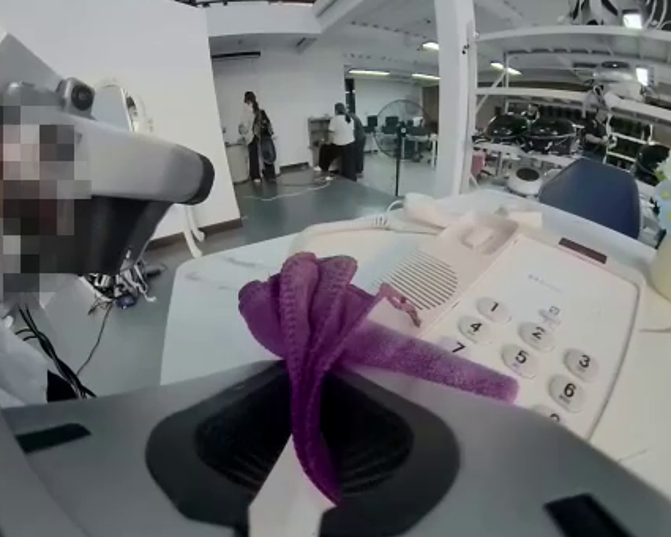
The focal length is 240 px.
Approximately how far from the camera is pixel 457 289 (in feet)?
0.490

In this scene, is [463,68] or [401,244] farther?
[463,68]

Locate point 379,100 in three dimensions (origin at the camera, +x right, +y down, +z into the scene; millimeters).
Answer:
(984, -3416, 4200)

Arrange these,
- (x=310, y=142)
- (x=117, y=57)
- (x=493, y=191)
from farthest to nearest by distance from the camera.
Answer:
1. (x=310, y=142)
2. (x=117, y=57)
3. (x=493, y=191)

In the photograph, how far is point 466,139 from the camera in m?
1.724

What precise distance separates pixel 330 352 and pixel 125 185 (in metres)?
0.111

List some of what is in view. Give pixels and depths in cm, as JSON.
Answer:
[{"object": "cloth", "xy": [318, 315], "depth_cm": 10.4}]

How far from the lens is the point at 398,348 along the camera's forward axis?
10.4cm

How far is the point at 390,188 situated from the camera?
3.433 m

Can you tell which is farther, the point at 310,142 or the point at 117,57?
the point at 310,142

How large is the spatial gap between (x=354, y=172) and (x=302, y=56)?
2449 millimetres

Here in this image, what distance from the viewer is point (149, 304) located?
1350 mm

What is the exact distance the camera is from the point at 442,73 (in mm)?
1510

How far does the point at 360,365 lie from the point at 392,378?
1.6 cm

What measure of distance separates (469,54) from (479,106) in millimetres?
428

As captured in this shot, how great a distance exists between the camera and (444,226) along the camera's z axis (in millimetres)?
330

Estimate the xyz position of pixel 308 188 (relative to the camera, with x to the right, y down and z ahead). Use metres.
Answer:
(-0.399, -1.213, 3.478)

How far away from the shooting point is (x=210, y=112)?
164.1 cm
